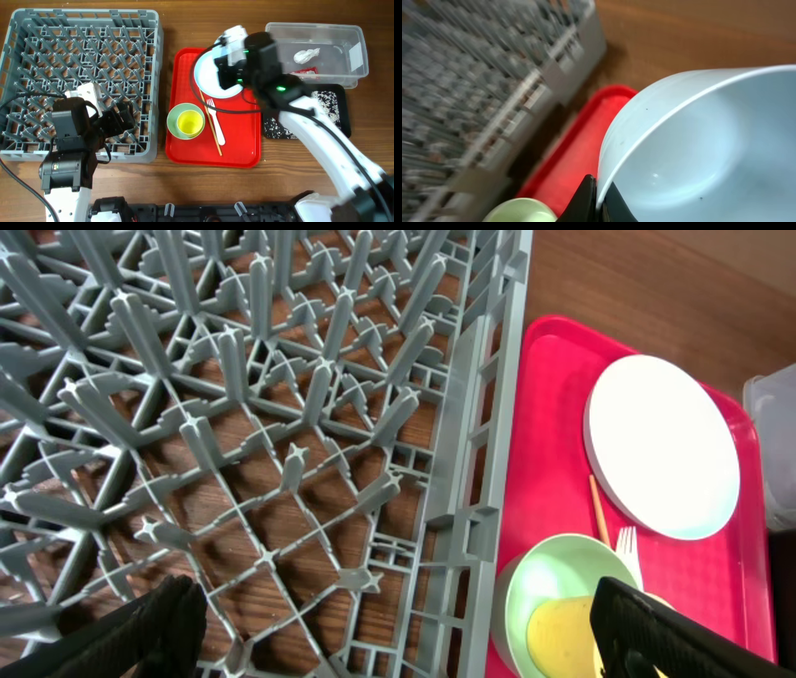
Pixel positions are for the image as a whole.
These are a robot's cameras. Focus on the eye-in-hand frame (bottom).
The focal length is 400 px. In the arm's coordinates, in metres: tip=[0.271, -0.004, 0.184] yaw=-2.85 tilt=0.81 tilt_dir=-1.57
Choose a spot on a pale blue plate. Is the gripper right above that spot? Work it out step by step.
Pale blue plate: pixel (658, 448)
Where the gripper would land: (313, 587)
Offset right in the picture ~ 0.329 m
Offset up in the picture ~ 0.134 m
Picture right, in the arm's axes = (cos(yaw), sin(yaw)) = (cos(-2.85), sin(-2.85)) = (-0.958, -0.287)
Picture up, in the arm's axes = (-sin(yaw), cos(yaw)) = (0.287, -0.958)
Move = offset right * picture right + offset up * picture up = 0.329 * (-0.958, -0.287) + 0.134 * (0.287, -0.958) = (-0.277, -0.223) m
Goal = tip + move = (0.271, -0.004) + (-0.277, -0.223) = (-0.006, -0.227) m
Length of the move = sqrt((-0.277)**2 + (-0.223)**2) = 0.356 m
Lined up (within 0.02 m)? 0.356 >= 0.02, so no
